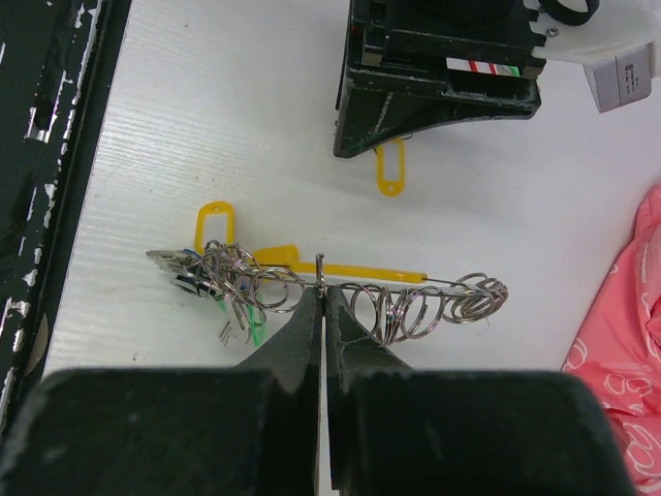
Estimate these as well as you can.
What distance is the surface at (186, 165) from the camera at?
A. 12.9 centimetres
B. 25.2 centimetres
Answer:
B.
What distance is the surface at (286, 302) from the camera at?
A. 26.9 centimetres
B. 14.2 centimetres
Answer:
A.
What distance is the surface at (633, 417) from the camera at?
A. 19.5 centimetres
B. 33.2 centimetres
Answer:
B.
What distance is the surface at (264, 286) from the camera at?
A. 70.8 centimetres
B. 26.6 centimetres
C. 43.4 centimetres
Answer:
B.
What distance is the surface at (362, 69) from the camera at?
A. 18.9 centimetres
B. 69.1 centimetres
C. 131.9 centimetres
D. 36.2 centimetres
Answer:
A.
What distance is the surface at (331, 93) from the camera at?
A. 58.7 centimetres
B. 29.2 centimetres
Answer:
B.
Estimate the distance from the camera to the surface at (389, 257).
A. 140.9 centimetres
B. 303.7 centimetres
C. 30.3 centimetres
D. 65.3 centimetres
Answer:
C.
